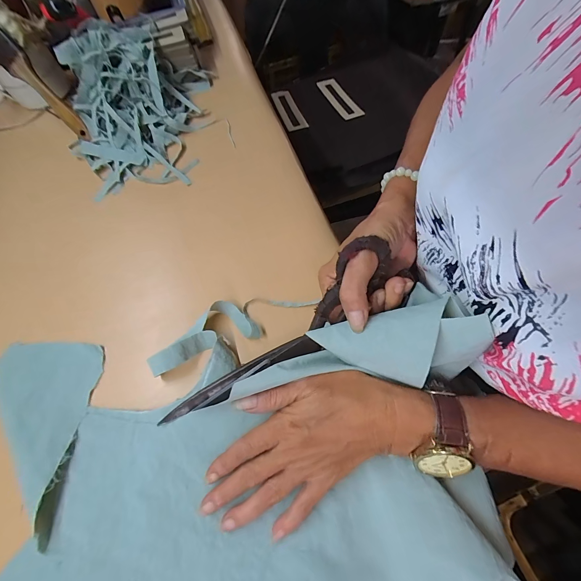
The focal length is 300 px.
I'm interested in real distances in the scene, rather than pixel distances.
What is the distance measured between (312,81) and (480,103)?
0.610 m

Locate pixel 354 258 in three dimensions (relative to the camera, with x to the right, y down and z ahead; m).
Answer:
(0.047, -0.023, 0.215)

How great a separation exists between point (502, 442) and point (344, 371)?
105 mm

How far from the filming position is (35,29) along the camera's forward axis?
0.397 m

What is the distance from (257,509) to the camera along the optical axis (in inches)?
8.28

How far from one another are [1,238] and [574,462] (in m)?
0.644

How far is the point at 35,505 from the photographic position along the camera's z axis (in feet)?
0.704

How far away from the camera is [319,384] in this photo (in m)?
0.211

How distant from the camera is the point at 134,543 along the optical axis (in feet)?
0.706

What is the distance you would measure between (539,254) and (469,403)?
11.5 cm

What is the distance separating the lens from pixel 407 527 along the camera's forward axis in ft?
0.656

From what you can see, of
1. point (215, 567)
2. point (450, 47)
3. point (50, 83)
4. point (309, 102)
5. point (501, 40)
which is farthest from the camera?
point (450, 47)

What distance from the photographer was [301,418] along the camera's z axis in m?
0.209

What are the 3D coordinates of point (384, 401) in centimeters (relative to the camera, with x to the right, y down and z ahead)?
(6.3, 7.5, 20.0)

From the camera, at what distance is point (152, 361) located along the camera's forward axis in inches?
10.17

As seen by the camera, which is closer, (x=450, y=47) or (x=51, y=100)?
(x=51, y=100)

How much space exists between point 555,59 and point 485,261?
9.4 cm

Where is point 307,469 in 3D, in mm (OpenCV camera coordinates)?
(12, 127, 209)

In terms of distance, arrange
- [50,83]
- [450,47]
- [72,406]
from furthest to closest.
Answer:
[450,47], [50,83], [72,406]

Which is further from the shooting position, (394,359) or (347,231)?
(347,231)

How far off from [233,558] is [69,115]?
0.520 meters

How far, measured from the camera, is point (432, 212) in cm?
20.8

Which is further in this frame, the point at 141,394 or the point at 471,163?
the point at 141,394
